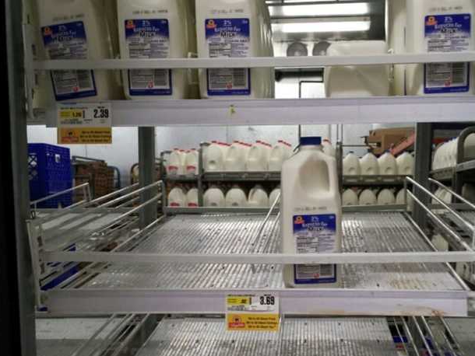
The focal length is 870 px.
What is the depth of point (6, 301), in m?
1.554
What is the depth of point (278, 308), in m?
1.591
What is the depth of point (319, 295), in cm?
159.1
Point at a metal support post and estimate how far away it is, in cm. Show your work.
Position in the image: (422, 169)
Edge pixels: (420, 228), (424, 123)
Apparent size = √((424 − 420)² + (228 − 123)²) = 105 px
Physical size ≈ 27.1 cm
Distance = focal length × physical size / apparent size = 870 × 27.1 / 105 = 224.5 cm
